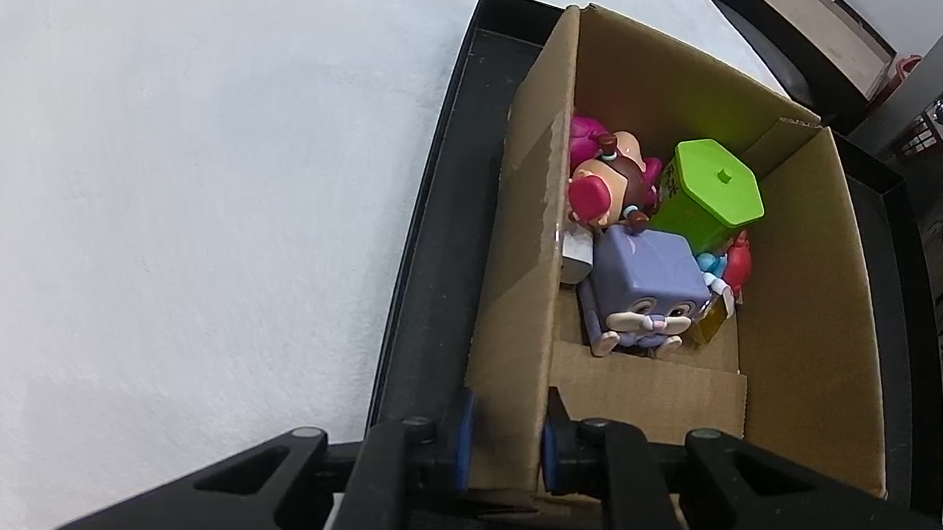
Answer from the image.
To grasp the purple cube toy near [642, 293], what opening width is needed? Tell me briefly. Probably around 2.4 in.
closer one? the purple cube toy near [642, 293] / the black tray near [438, 283]
Answer in a sentence. The purple cube toy is the nearer one.
I'd like to know the distance between the cardboard box near [789, 375] and the purple cube toy near [642, 293]. Tell me briefly. Looks like 3.7 in.
